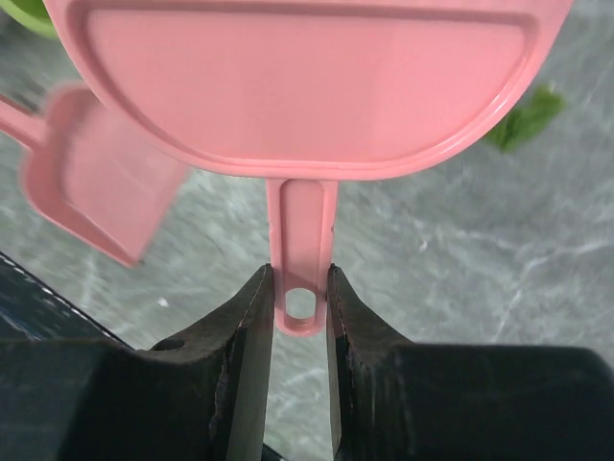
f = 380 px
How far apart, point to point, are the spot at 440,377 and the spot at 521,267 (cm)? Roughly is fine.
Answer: around 33 centimeters
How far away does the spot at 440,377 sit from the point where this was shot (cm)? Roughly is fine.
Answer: around 3 centimeters
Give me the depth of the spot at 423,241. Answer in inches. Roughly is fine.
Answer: around 13 inches
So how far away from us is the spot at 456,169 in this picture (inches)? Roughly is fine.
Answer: around 12 inches
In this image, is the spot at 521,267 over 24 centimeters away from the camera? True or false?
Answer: true
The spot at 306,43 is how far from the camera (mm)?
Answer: around 87 millimeters
